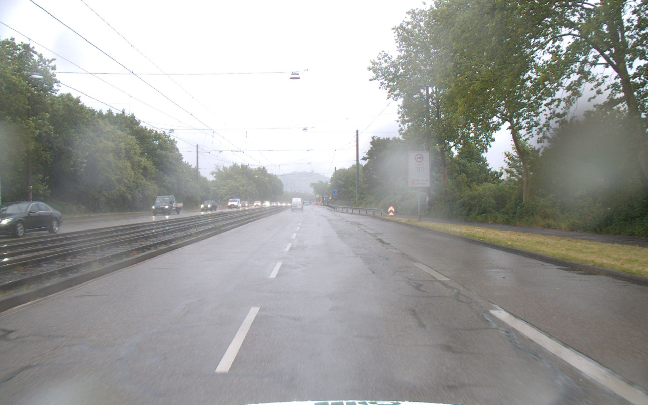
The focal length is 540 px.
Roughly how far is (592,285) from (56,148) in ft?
185

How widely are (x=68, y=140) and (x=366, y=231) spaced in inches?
1419

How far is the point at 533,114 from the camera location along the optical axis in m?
25.2

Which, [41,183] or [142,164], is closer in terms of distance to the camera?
[41,183]

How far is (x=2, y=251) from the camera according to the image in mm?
17300

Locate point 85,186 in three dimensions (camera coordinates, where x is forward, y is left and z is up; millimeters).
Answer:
(58176, 26000, 1260)

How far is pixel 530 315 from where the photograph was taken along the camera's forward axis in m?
7.63

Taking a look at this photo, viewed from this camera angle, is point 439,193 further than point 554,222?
Yes

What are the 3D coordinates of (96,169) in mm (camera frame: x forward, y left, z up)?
(59536, 25423, 3111)

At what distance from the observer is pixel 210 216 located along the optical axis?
169 feet

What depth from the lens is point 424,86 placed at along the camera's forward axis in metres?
44.1

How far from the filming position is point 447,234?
84.5 ft

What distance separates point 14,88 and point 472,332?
43.8m

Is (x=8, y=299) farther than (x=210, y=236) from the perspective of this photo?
No

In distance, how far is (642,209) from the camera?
2346cm

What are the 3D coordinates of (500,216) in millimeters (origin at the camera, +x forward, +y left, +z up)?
(35975, -11269, -1103)

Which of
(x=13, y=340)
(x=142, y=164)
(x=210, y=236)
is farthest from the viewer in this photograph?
(x=142, y=164)

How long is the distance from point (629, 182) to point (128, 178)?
59341 millimetres

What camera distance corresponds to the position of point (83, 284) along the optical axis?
9.95 meters

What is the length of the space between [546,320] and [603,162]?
22.0 metres

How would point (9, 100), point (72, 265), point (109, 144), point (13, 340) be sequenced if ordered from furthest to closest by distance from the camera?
point (109, 144), point (9, 100), point (72, 265), point (13, 340)

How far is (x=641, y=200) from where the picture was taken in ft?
77.7

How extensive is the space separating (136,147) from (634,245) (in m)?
68.0
